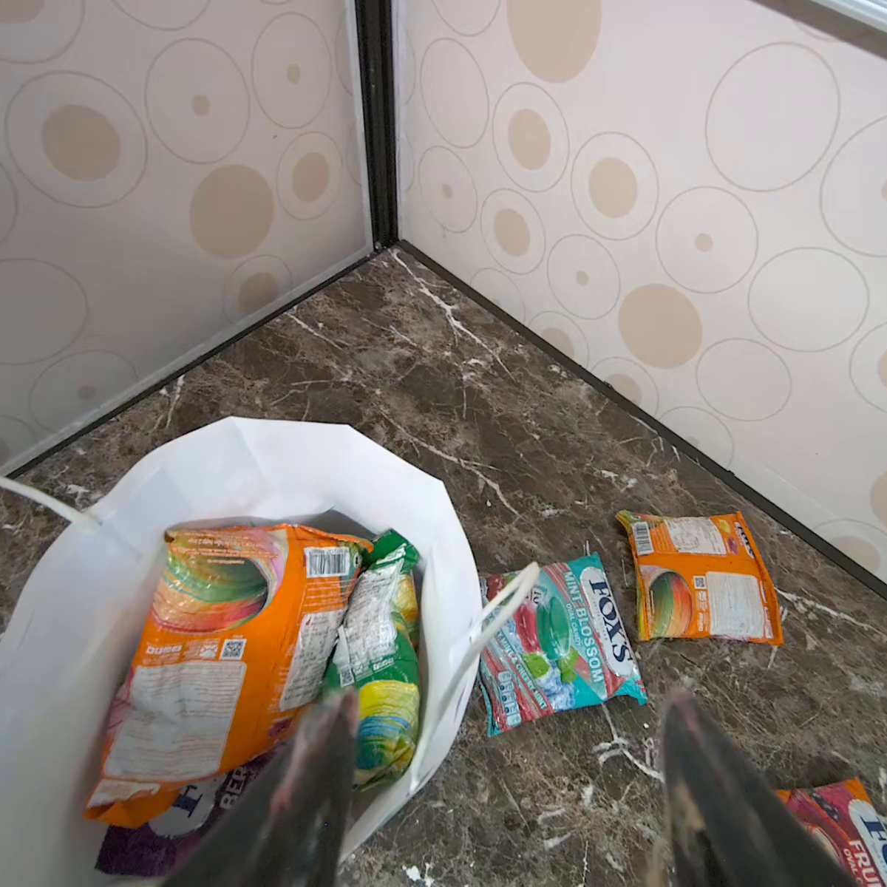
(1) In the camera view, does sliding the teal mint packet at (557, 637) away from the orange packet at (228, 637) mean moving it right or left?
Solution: Right
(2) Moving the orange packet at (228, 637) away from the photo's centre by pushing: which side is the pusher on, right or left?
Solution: Right
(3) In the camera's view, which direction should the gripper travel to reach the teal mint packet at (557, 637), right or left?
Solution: Right
